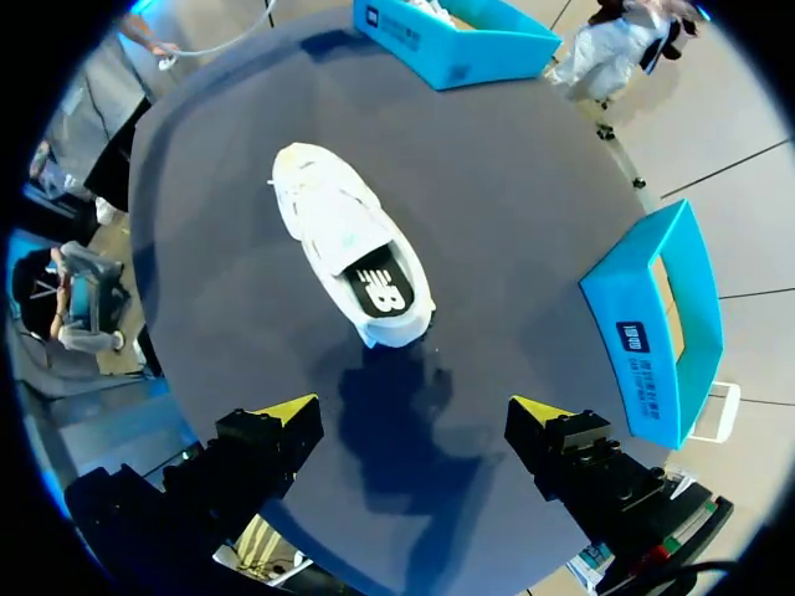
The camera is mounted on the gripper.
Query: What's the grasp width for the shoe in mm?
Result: 88
